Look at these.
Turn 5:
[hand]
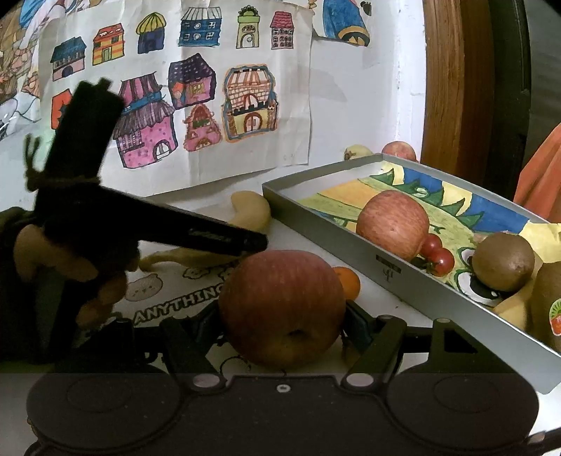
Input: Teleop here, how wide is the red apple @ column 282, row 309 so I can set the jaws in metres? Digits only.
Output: 0.06
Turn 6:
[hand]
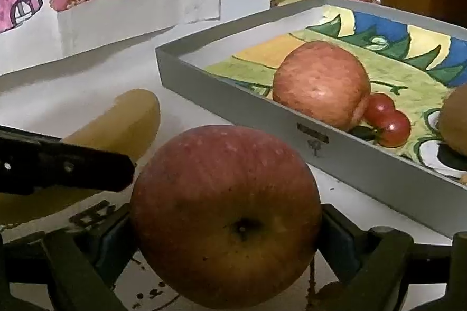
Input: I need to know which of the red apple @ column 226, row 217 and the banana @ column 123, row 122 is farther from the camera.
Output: banana
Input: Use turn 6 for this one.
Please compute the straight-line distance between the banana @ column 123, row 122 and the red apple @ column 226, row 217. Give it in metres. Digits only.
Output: 0.11
